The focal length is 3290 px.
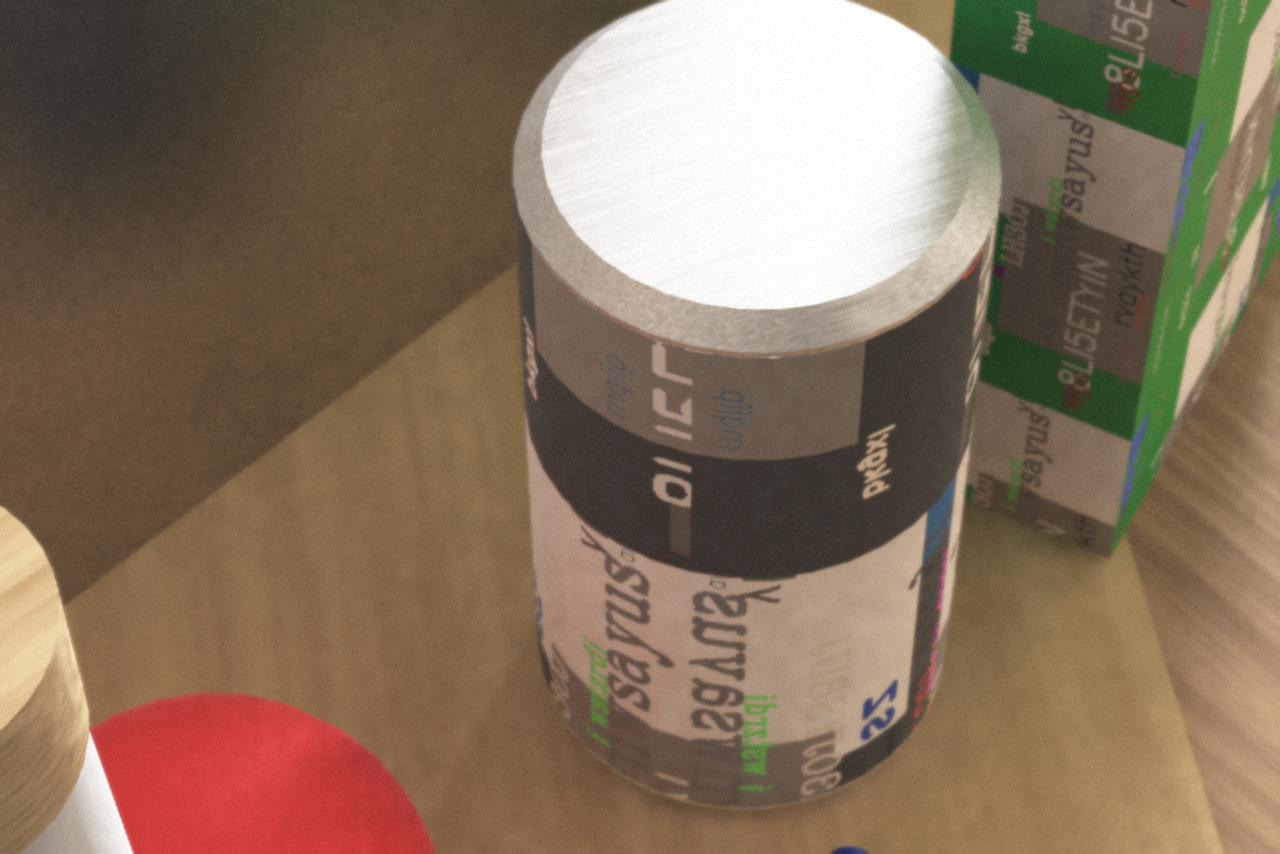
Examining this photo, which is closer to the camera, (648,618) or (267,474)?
(648,618)

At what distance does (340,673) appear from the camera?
0.535 m

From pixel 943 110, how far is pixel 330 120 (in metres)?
0.118

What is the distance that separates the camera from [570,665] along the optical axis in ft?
1.664

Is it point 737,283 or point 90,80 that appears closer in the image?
point 737,283

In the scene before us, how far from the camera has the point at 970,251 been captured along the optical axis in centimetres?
43.3

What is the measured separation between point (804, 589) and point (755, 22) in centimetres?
8.0

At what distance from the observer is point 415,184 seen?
549mm

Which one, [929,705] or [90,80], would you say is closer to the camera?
[90,80]

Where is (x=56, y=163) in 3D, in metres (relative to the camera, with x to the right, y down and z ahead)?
(-0.084, -0.038, 0.475)

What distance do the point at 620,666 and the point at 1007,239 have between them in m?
0.088

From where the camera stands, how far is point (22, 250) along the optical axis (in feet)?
1.577

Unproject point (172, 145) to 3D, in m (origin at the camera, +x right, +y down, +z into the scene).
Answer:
(-0.070, -0.042, 0.493)

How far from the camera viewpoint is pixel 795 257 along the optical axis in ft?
1.406

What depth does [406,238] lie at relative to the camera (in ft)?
1.826

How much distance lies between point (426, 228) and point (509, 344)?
2.9 centimetres

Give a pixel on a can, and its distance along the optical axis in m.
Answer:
(750, 387), 0.430 m

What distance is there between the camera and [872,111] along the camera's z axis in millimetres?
444
